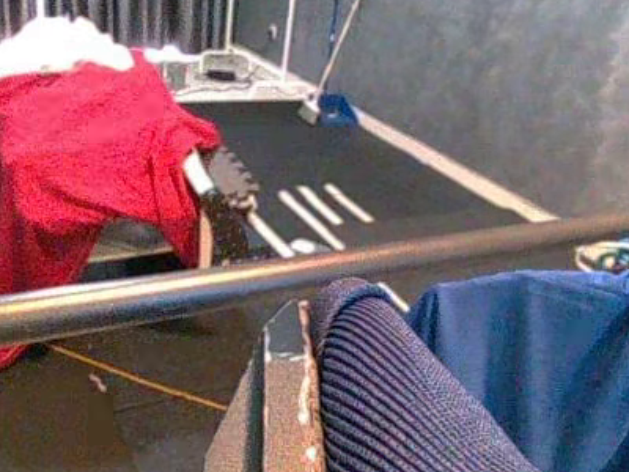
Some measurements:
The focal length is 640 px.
As far as I can tell, point x=154, y=139 is 124.3 cm from the camera.
Point x=115, y=165 and point x=5, y=261 sit about 26.8 cm from each other.
The distance between the camera and point x=409, y=395 comes out to 7.9 cm.
The camera is separated from point x=62, y=224 by 106.1 cm.
The Euclidean distance from point x=62, y=224 to point x=409, y=395 measures 107.9 cm.
The distance between the camera and point x=5, y=261 comes out to 105.8 cm.
The real-world distance between point x=437, y=368 and point x=255, y=431 is approximately 2.8 cm.
